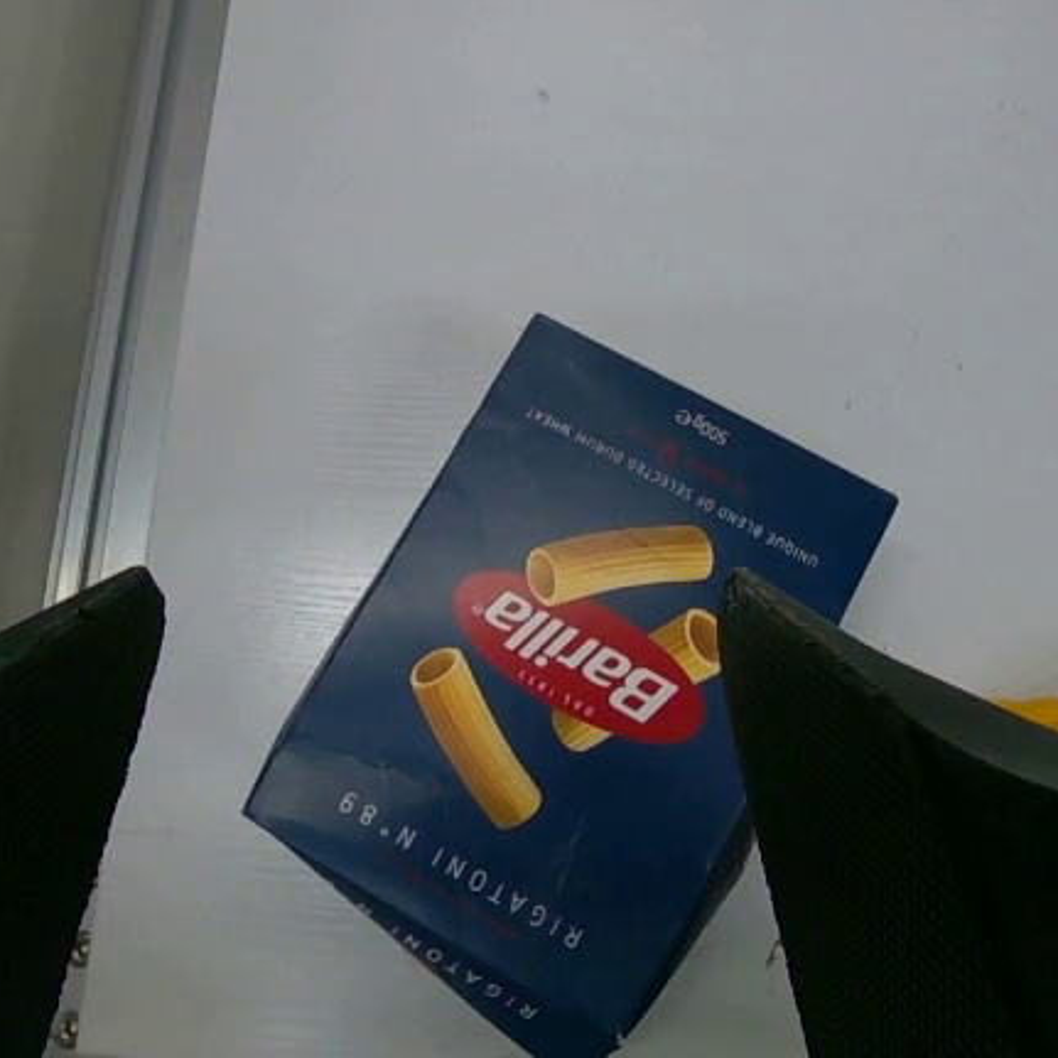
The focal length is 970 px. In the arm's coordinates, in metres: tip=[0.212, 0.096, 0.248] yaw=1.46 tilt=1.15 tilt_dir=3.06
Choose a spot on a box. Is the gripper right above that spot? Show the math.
Box: at (501, 764)
Spot straight below the gripper: (484, 666)
Error right in the picture ≈ 0.005 m
Error up in the picture ≈ -0.030 m
Picture right, in the arm's axes = (cos(yaw), sin(yaw)) = (cos(1.46), sin(1.46)) = (0.111, 0.994)
Picture up, in the arm's axes = (-sin(yaw), cos(yaw)) = (-0.994, 0.111)
Move = error right * picture right + error up * picture up = 0.005 * (0.111, 0.994) + (-0.030) * (-0.994, 0.111) = (0.030, 0.002) m
Target = tip + move = (0.212, 0.096) + (0.030, 0.002) = (0.242, 0.098) m
Distance to move = sqrt(0.030^2 + 0.002^2) = 0.030 m
Lined up (within 0.02 m)? 0.030 >= 0.02, so no
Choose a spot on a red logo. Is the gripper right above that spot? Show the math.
Red logo: at (578, 654)
Spot straight below the gripper: (484, 666)
Error right in the picture ≈ 0.029 m
Error up in the picture ≈ 0.004 m
Picture right, in the arm's axes = (cos(yaw), sin(yaw)) = (cos(1.46), sin(1.46)) = (0.111, 0.994)
Picture up, in the arm's axes = (-sin(yaw), cos(yaw)) = (-0.994, 0.111)
Move = error right * picture right + error up * picture up = 0.029 * (0.111, 0.994) + 0.004 * (-0.994, 0.111) = (-0.001, 0.029) m
Target = tip + move = (0.212, 0.096) + (-0.001, 0.029) = (0.211, 0.125) m
Distance to move = sqrt((-0.001)^2 + 0.029^2) = 0.029 m
Lined up (within 0.02 m)? 0.029 >= 0.02, so no
